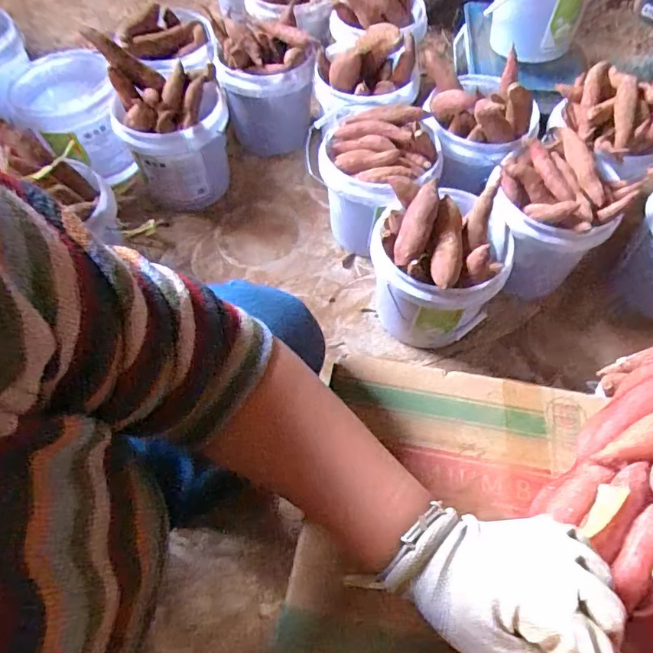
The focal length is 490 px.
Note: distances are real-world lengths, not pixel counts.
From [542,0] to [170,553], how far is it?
3.950 feet

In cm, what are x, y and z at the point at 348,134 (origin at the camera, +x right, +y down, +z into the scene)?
(3.8, -33.8, 86.6)

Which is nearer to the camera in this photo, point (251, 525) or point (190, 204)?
point (251, 525)

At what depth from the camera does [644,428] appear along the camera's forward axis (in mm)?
372

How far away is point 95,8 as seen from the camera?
5.143ft

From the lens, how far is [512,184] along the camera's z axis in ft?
2.660

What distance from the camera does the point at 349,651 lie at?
14.71 inches

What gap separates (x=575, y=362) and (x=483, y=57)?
0.777 metres

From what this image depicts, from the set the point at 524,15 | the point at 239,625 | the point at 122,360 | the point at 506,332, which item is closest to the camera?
the point at 122,360

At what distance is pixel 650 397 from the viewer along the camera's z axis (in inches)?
15.70

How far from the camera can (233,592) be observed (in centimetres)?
68.2

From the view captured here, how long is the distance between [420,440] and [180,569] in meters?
0.449

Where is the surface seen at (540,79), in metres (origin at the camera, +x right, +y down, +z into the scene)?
(0.486, -0.561, 1.120)

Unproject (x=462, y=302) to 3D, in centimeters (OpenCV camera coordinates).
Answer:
(19.5, -3.5, 70.8)

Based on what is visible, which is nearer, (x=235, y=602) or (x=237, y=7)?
(x=235, y=602)

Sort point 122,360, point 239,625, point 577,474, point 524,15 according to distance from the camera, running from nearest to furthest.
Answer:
point 122,360 → point 577,474 → point 239,625 → point 524,15

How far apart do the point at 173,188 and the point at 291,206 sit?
0.821 feet

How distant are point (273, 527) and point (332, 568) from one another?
12.97 inches

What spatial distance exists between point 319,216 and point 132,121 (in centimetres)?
39.6

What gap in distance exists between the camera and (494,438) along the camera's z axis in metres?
0.459

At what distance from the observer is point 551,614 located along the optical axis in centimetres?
25.4

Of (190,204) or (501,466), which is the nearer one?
(501,466)

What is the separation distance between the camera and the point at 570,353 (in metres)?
0.844
